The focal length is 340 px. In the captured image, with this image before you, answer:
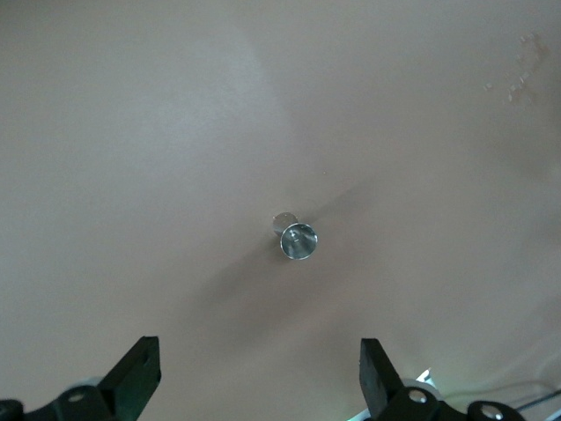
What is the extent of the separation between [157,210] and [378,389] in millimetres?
452

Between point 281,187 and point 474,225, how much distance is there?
0.358 metres

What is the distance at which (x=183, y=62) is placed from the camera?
0.487 meters

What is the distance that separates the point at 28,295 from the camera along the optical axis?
19.56 inches

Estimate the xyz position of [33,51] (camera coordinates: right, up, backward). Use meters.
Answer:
(-0.328, 0.211, -0.454)

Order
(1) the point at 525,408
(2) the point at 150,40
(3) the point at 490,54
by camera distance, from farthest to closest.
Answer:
1. (1) the point at 525,408
2. (3) the point at 490,54
3. (2) the point at 150,40

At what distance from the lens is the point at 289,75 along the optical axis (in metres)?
0.514

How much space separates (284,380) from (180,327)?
0.202 m

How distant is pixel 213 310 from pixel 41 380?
0.910 ft

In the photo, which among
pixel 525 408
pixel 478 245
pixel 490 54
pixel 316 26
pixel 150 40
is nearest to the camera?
pixel 150 40

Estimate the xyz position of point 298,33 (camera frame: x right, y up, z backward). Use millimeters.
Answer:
(28, 264, -507)

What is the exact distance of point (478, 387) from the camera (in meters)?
0.658

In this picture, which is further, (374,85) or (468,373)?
(468,373)

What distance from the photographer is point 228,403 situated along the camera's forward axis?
0.574 metres

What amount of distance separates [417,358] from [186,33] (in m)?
0.668

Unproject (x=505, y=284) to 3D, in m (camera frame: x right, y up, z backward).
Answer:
(0.426, -0.139, -0.634)

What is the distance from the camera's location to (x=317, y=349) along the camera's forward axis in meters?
0.587

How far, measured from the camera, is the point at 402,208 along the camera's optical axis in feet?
1.889

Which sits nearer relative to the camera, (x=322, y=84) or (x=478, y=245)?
(x=322, y=84)

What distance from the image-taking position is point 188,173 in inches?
20.05

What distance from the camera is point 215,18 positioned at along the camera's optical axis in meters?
0.486

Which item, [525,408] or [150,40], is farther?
[525,408]

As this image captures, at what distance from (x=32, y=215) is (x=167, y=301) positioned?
0.228 metres
